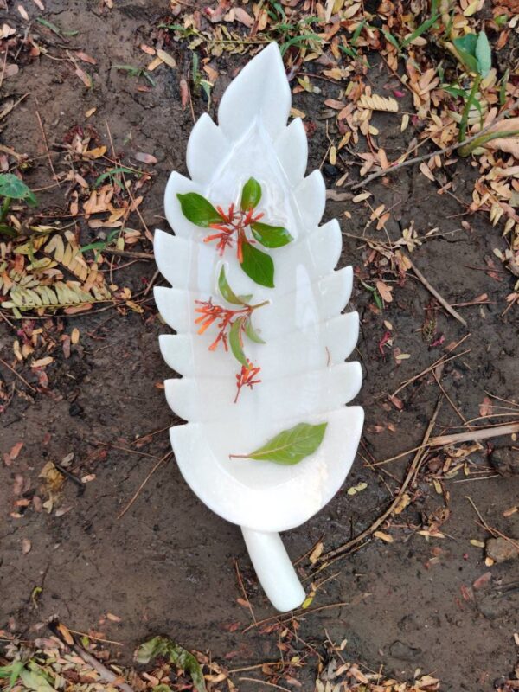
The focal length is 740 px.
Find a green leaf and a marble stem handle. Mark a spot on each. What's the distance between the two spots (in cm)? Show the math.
Green leaf: at (290, 445), depth ≈ 56.3 cm
Marble stem handle: at (274, 568), depth ≈ 56.0 cm
Gap in the image plane ≈ 9.4 cm
Depth gap = 56.3 - 56.0 = 0.3 cm
Straight-line distance = sqrt(gap in the image plane^2 + depth gap^2) = sqrt(9.4^2 + 0.3^2) = 9.4 cm
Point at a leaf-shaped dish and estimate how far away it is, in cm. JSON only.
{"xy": [280, 324], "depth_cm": 58.9}
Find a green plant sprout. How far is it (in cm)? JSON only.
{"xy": [475, 65], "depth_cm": 61.3}
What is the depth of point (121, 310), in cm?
63.6
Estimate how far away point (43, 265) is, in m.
0.629
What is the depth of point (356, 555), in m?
0.665
